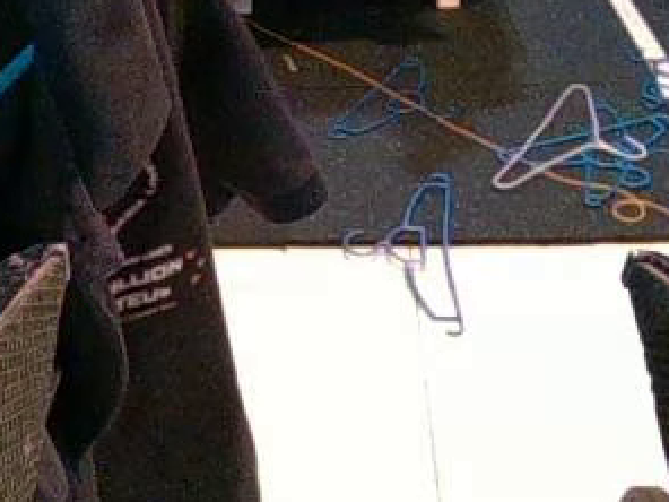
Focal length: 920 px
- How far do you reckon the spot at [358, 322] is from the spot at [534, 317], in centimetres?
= 21.7
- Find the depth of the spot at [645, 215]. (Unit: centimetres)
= 129.4
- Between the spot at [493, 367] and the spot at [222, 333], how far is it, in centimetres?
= 67.4
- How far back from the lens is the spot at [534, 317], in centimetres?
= 116.6
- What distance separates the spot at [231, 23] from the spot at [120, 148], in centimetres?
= 15.9
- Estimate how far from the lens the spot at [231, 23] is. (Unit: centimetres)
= 41.9
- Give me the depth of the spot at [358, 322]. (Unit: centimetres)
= 115.6
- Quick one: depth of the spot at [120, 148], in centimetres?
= 28.0
